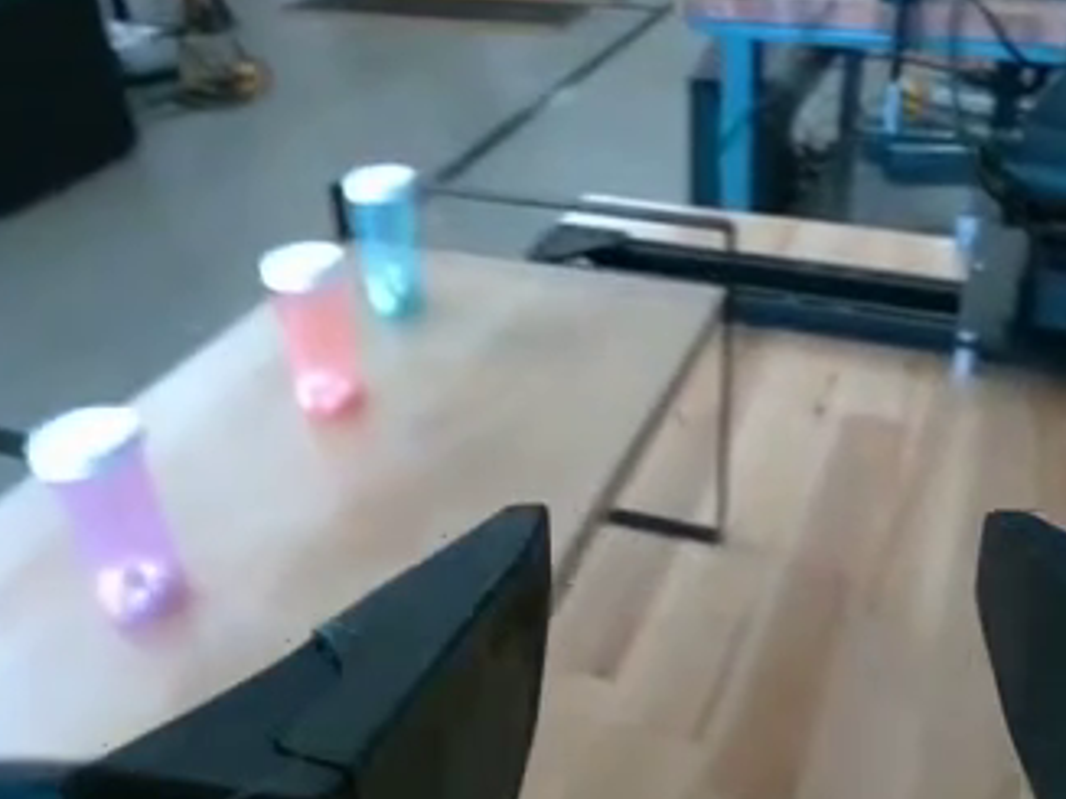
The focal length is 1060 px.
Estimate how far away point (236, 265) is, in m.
2.742
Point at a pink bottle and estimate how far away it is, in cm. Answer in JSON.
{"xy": [308, 265], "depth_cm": 37.3}
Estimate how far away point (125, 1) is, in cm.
416.3
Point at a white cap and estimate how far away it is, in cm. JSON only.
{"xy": [70, 448], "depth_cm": 28.0}
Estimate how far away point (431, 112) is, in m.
3.687
